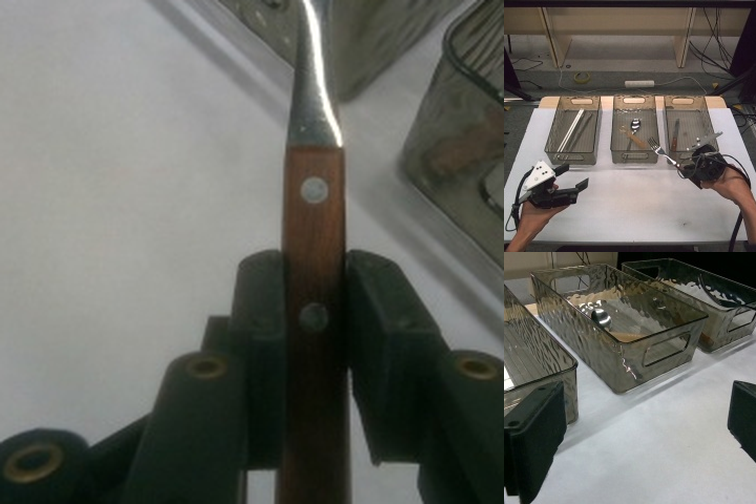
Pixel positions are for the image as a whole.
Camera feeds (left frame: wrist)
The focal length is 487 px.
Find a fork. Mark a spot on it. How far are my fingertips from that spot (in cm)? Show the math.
Where the fingertips would meet: at (309, 285), depth ≈ 11.2 cm
Fork: at (313, 223), depth ≈ 8.8 cm
Ahead = object depth − fingertip depth = 8.8 − 11.2 = -2.4 cm
Right of the fingertips ≈ -0.1 cm
Down from the fingertips ≈ -1.2 cm
Total distance = √(ahead² + right² + down²) = √((-2.4)² + (-0.1)² + (-1.2)²) = 2.7 cm
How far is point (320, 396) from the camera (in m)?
0.086
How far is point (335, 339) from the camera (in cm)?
8.7
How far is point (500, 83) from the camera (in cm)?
21.6
